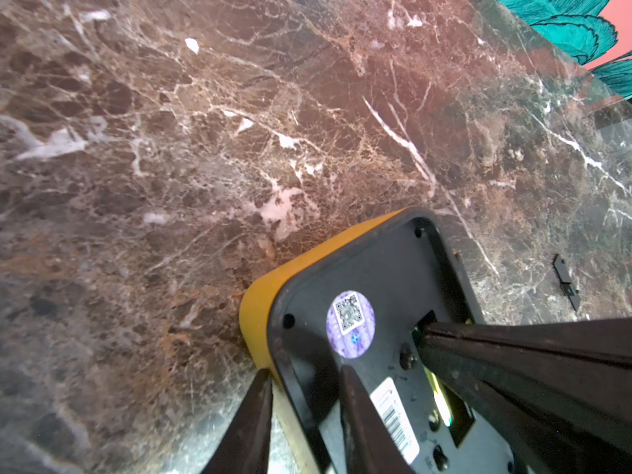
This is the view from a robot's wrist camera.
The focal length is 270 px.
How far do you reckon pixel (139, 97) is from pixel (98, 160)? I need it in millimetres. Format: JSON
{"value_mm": 31}
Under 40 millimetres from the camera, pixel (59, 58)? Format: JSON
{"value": false}
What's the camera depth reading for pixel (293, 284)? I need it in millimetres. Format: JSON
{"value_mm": 91}
